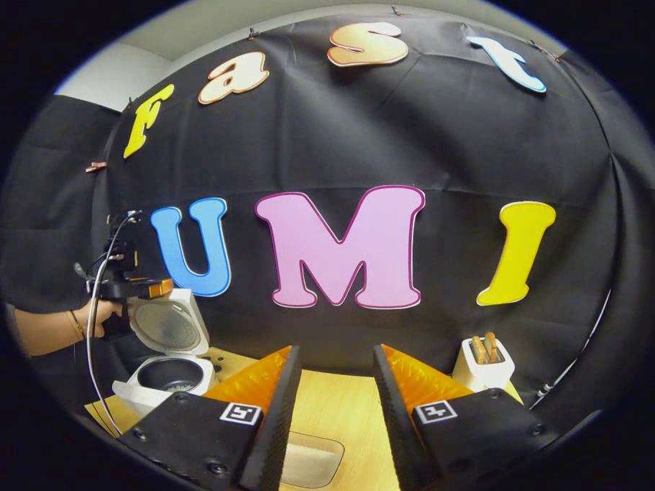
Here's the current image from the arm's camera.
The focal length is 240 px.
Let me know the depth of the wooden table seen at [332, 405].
approximately 51 centimetres
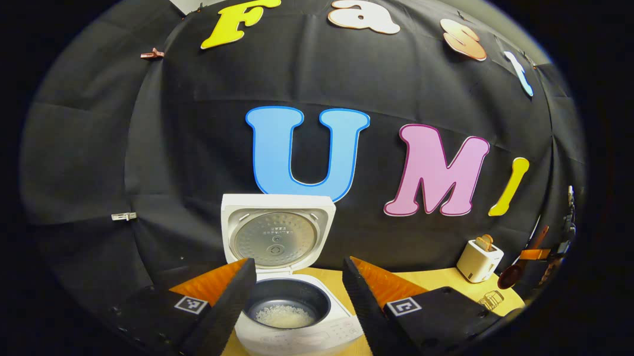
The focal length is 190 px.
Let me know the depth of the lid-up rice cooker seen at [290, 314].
approximately 38 centimetres
